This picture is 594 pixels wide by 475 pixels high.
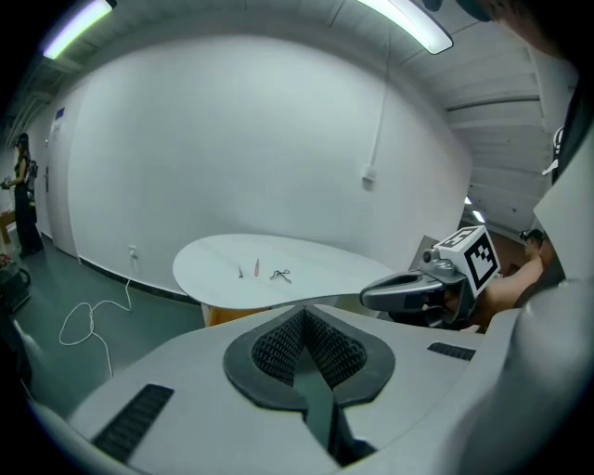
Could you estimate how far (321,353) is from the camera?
7.5 cm

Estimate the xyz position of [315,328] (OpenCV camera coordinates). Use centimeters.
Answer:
(1.0, 6.4, 8.6)

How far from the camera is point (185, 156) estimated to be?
2.204ft

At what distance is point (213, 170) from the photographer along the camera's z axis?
74.4 centimetres

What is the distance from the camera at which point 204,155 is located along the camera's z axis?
27.62 inches

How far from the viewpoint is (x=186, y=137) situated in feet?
2.075

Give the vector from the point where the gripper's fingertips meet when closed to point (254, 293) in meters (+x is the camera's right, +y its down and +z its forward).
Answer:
(-0.149, 0.125, 0.298)

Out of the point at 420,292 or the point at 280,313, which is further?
the point at 420,292

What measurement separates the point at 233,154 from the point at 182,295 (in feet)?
3.992

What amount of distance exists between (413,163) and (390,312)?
1.419 m

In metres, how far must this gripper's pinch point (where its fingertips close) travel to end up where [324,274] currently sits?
0.541

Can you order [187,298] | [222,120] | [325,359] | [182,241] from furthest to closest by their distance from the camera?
[187,298]
[182,241]
[222,120]
[325,359]

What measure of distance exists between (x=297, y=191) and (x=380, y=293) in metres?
0.827

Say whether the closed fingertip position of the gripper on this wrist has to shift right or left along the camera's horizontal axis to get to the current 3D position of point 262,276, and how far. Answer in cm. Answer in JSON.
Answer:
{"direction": "left", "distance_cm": 14.8}

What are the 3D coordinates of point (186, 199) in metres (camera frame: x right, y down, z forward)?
(-0.749, -0.241, 0.760)

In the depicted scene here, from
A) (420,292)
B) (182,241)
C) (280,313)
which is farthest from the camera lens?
(182,241)

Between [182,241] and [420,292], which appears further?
[182,241]

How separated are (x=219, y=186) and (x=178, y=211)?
1.144ft

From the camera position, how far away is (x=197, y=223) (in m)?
0.823

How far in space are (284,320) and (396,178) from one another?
4.331 ft

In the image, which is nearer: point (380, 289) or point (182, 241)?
point (380, 289)

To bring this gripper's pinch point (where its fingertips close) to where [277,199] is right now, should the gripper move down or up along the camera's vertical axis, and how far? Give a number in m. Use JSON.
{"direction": "up", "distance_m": 0.289}

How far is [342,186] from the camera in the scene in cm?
92.5

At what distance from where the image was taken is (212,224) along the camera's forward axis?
845 mm

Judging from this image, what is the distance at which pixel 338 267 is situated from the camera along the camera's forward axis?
725 mm

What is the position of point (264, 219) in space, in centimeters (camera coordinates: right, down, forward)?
(-23.1, -11.3, 90.5)

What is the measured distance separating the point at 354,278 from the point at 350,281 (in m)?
0.046
